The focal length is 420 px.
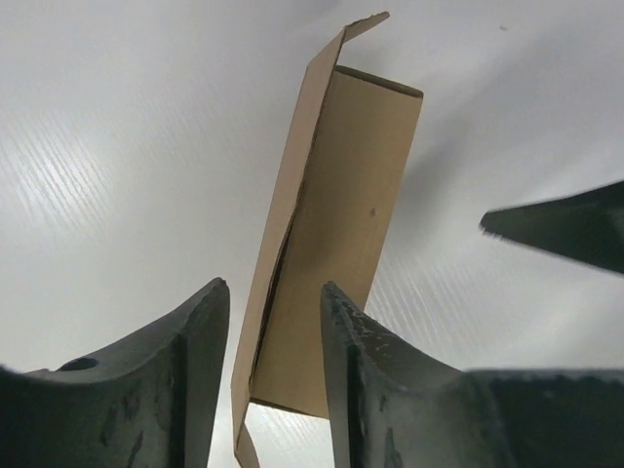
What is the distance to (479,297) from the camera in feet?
1.053

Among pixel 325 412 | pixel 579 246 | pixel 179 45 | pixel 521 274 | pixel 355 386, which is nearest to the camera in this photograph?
pixel 355 386

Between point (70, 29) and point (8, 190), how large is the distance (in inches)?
4.79

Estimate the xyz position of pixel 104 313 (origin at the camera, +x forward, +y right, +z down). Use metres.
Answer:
(0.302, -0.153, 0.059)

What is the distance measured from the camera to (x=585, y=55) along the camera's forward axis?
1.007 feet

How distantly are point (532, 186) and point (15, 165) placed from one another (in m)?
0.374

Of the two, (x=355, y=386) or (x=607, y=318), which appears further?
(x=607, y=318)

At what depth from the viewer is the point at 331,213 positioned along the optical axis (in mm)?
212

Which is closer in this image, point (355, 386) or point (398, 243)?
point (355, 386)

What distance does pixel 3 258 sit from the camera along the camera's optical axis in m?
0.293

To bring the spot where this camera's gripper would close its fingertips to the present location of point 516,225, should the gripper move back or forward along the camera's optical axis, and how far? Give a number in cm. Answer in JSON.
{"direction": "forward", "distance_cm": 5.2}

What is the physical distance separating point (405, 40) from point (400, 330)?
20.9 centimetres

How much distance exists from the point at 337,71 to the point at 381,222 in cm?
7.7

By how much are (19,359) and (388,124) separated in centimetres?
31.0

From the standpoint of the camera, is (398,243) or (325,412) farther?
(398,243)

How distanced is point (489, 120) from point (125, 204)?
26.8 cm

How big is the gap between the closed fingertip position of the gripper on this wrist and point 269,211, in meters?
0.146

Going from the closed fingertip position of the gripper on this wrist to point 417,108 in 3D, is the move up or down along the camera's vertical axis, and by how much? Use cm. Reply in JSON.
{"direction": "up", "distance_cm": 8.1}

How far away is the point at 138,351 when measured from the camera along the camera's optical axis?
0.080m

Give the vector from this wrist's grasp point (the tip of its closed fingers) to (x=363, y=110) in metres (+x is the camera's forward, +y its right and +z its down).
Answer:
(0.060, 0.038, -0.079)

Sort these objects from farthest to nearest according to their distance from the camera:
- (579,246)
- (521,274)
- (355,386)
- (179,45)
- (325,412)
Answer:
1. (521,274)
2. (179,45)
3. (325,412)
4. (579,246)
5. (355,386)

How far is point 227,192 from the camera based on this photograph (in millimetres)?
299

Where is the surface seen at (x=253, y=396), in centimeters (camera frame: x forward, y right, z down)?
(21.7, -3.1, 8.5)

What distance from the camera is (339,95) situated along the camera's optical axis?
205mm

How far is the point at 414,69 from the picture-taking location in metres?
0.299

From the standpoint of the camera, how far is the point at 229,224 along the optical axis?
302 millimetres

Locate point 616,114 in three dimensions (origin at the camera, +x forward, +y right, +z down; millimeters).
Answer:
(313, 220, -86)
